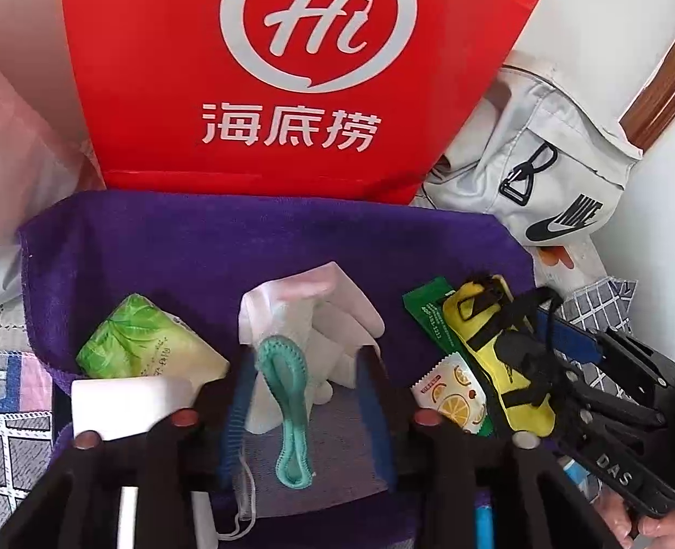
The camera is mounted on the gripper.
Input: depth check: the green tissue pack near (141, 343) beyond the face mask near (343, 445)? (Y/N)
Output: N
Input: i need the depth for the red paper bag near (300, 43)
Measure in inches. Answer in a sentence.
Output: The distance between the lens and the red paper bag near (300, 43) is 4.7 inches.
Input: What's the camera's distance to the spot at pixel (346, 180), in inches? Answer in a sentence.
Output: The distance from the camera to the spot at pixel (346, 180) is 8.3 inches.
Input: Could you check which is nearer to the camera, the teal cuff near (288, 381) or the purple towel near (202, 250)? Answer in a sentence.
Output: Looking at the teal cuff near (288, 381) and the purple towel near (202, 250), what sits nearer the lens is the teal cuff.
Input: Is distance camera to the white block near (119, 403) smaller than 2 inches? (Y/N)
Output: N
Input: Say the depth of the spot at pixel (317, 162). Measure in inches. Answer in a sentence.
Output: Judging by eye, the spot at pixel (317, 162) is 7.6 inches from the camera.
